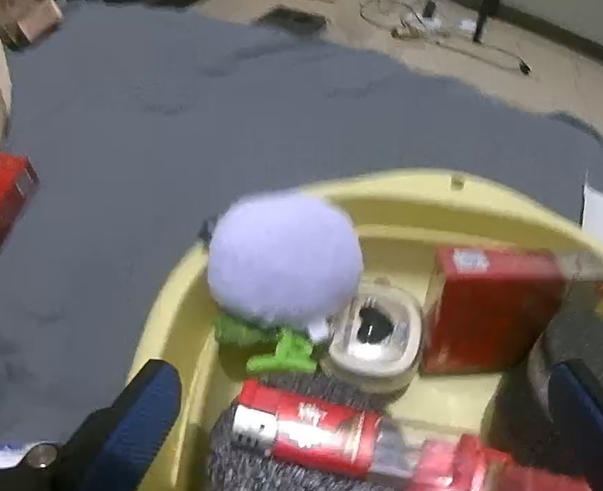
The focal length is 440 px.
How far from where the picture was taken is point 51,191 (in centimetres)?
24.4

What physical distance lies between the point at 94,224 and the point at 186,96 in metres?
0.119

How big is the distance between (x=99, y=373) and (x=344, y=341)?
0.118 meters

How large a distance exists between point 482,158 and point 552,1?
1896 mm

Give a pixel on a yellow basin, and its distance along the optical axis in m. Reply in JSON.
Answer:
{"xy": [516, 204], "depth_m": 0.211}

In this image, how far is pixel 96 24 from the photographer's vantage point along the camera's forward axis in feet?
1.182

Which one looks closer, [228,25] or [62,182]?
[62,182]

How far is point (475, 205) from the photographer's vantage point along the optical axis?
209mm

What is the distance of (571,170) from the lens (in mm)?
271

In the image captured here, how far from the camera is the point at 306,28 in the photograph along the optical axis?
1.282m

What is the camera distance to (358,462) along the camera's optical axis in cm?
12.3

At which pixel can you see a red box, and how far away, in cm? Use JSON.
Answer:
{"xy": [485, 313], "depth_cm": 16.5}

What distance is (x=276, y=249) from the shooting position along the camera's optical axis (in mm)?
163

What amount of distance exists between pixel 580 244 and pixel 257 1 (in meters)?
1.661

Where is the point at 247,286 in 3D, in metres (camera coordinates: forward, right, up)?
(0.161, -0.020, -0.015)

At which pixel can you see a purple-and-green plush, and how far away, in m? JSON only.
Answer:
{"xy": [286, 261], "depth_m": 0.162}

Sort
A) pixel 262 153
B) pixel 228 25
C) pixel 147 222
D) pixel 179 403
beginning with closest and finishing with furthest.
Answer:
1. pixel 179 403
2. pixel 147 222
3. pixel 262 153
4. pixel 228 25

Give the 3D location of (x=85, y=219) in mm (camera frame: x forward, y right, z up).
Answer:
(235, -128, 14)

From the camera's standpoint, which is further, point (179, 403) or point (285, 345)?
point (285, 345)

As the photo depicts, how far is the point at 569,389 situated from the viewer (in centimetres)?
8.7

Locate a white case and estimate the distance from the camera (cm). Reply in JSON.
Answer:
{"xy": [378, 340], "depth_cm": 17.2}

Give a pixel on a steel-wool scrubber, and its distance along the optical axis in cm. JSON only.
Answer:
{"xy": [296, 489], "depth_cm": 12.4}
